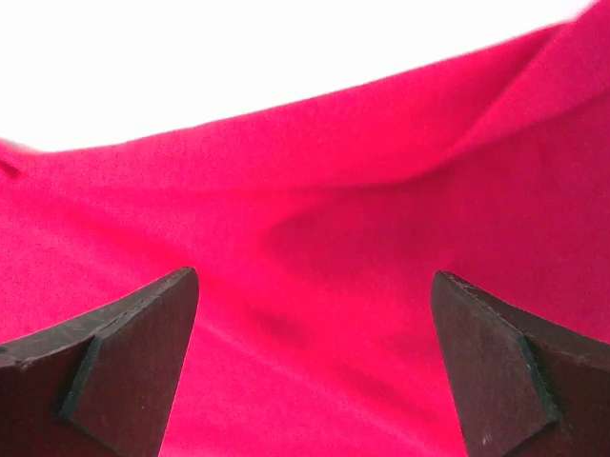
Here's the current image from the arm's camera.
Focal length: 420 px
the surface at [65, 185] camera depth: 20.3 centimetres
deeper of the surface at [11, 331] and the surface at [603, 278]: The surface at [11, 331]
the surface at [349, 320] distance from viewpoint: 17.6 centimetres
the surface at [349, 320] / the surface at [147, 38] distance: 14.2 centimetres
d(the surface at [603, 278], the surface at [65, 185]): 23.2 centimetres
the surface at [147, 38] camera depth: 16.7 centimetres
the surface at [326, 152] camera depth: 15.6 centimetres
